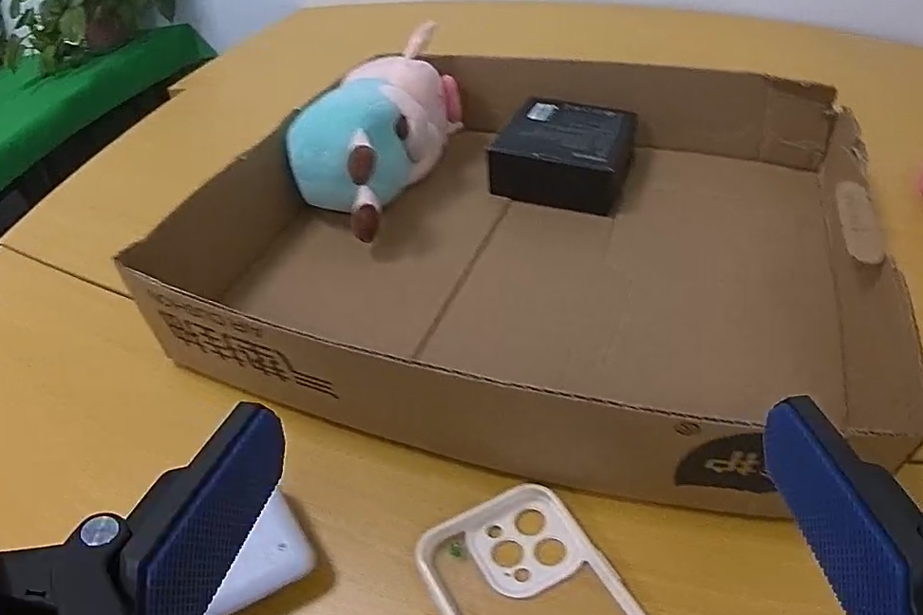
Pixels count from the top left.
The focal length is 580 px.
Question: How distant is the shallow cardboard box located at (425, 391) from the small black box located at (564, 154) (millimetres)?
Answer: 236 millimetres.

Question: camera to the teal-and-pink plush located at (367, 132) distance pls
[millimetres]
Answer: 401 millimetres.

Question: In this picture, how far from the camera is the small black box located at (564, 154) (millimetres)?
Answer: 429 millimetres.

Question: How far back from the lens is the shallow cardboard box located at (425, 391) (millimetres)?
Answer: 244 millimetres.

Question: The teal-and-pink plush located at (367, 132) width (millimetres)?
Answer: 105 millimetres.

